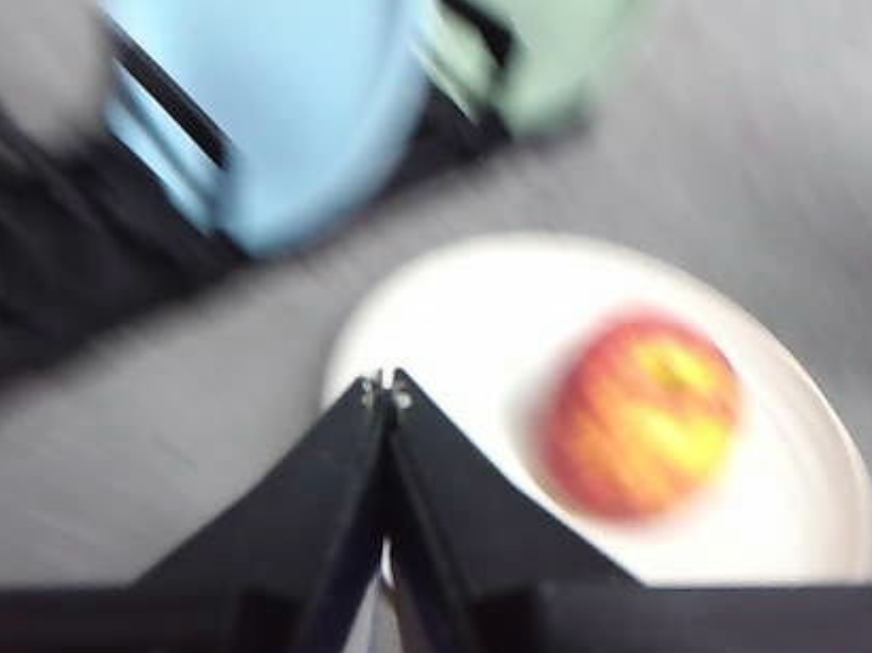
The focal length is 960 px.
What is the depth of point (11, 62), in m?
0.574
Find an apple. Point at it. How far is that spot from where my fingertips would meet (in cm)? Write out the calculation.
Where the fingertips would meet: at (383, 400), depth ~ 13.3 cm
Apple: at (645, 415), depth ~ 33.0 cm
Ahead = object depth - fingertip depth = 33.0 - 13.3 = 19.7 cm
Right of the fingertips ~ 8.9 cm
Down from the fingertips ~ 4.5 cm
Distance = sqrt(ahead**2 + right**2 + down**2) = sqrt(19.7**2 + 8.9**2 + 4.5**2) = 22.1 cm
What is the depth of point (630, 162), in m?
0.553
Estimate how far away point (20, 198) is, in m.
0.456
